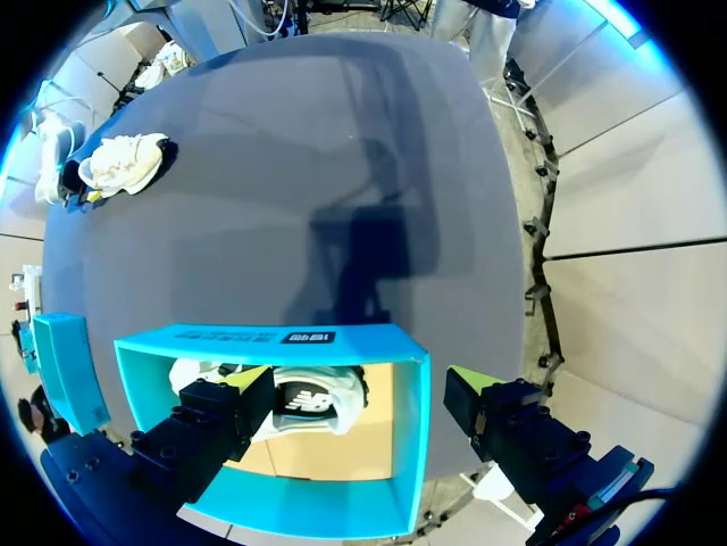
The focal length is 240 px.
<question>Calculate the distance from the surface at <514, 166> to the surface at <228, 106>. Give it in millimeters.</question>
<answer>Approximately 1526 millimeters.</answer>
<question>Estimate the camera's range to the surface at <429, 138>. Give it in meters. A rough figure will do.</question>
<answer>That's 0.34 meters.</answer>
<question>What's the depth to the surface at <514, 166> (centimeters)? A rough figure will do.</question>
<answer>117 centimeters, roughly.</answer>
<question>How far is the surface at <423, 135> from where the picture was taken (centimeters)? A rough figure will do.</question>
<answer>Depth: 34 centimeters.</answer>
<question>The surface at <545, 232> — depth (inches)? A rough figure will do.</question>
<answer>I'd say 41 inches.</answer>
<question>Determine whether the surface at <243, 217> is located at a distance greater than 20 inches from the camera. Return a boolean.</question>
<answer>false</answer>
